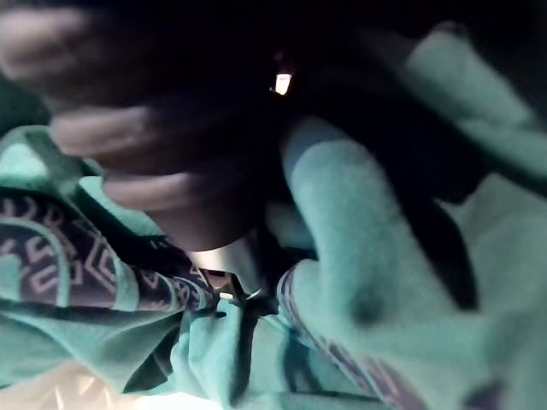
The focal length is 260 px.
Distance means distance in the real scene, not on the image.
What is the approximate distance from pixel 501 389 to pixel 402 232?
2.5 centimetres

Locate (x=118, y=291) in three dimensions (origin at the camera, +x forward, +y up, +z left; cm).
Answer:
(6.5, -1.9, 3.7)

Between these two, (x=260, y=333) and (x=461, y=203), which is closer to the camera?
(x=461, y=203)

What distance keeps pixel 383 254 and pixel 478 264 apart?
17 mm

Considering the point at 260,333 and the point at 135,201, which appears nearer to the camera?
the point at 135,201

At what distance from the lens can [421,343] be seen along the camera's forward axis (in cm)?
4.1

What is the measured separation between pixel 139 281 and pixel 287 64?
0.068m

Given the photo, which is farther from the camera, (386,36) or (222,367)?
(222,367)

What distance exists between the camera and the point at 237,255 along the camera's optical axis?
72mm

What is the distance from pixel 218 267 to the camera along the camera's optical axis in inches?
2.96

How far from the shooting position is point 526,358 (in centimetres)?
3.6

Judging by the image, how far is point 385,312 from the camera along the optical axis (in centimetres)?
4.4

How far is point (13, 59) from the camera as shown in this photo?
1.55 inches

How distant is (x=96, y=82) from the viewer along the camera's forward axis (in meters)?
0.041

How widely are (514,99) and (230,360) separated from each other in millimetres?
100

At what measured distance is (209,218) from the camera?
0.062 metres

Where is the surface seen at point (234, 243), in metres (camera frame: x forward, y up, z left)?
(0.068, -0.007, 0.008)

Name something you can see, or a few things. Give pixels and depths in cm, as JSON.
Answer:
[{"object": "teal cloth", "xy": [359, 256], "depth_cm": 4.4}]
